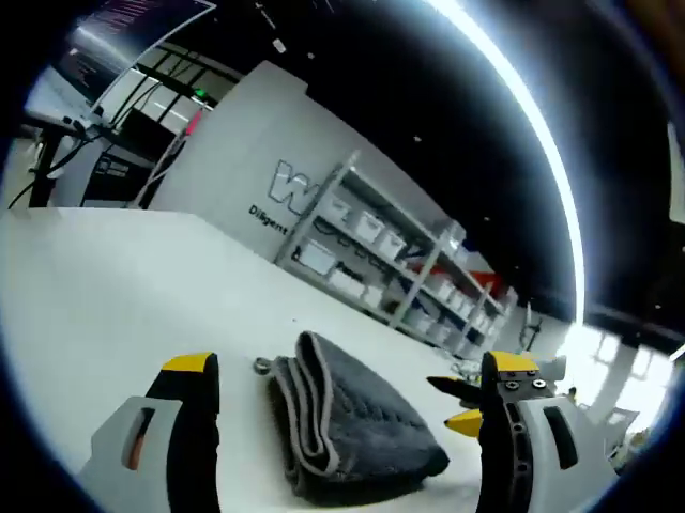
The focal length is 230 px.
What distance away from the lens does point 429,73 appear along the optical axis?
1462 millimetres

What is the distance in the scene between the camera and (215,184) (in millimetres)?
2188

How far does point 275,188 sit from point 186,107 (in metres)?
2.127

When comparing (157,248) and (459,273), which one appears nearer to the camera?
(157,248)

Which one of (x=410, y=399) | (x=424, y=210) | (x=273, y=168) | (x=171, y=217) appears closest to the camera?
(x=410, y=399)

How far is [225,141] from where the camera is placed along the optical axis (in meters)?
2.101

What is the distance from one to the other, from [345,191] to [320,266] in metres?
1.011

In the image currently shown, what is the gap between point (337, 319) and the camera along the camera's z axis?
756mm

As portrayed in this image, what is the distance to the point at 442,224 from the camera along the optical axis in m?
3.016

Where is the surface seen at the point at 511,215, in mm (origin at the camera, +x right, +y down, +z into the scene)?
(2324, -570, 2555)

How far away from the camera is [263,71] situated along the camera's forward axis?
6.613 feet

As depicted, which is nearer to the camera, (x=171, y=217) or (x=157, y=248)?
(x=157, y=248)

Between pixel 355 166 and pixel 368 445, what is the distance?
304.8 centimetres

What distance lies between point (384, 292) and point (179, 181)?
10.163 ft

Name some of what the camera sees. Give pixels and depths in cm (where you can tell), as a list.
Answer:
- white bench [96,278]
- storage shelves [375,262]
- folded grey towel [348,422]: 14.9 cm

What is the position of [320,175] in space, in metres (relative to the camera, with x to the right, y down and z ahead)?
(-0.324, -1.002, 2.714)

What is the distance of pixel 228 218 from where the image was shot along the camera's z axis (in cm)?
235.4

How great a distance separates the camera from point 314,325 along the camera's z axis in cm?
53.7
